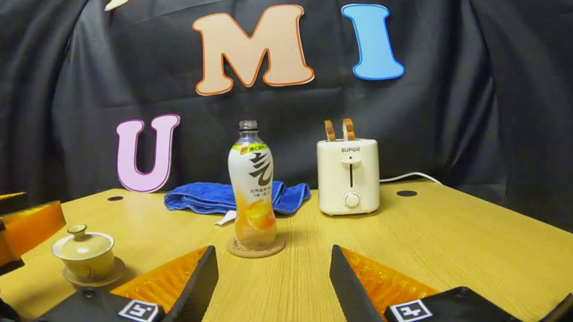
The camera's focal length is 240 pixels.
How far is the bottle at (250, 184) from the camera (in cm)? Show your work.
Actual span ≈ 5.5 cm
Opposite edges: (232, 185), (271, 184)
Span in the image = √((271 - 232)² + (185 - 184)²) = 39 px
Distance = focal length × actual span / span in the image = 240 × 5.5 / 39 = 33.8 cm
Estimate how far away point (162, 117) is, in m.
0.749
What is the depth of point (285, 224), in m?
0.454
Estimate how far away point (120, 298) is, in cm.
6.3
